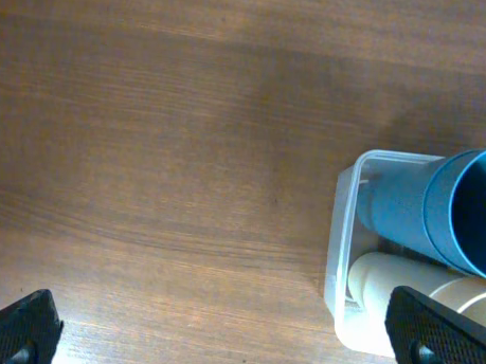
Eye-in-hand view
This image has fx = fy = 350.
The horizontal offset in the image from the tool tip to the blue cup at <469, 208> is 21.3 centimetres right.
Moving straight along its axis, the tool tip reaches the level of the blue cup at <469, 208> after 18.9 centimetres.
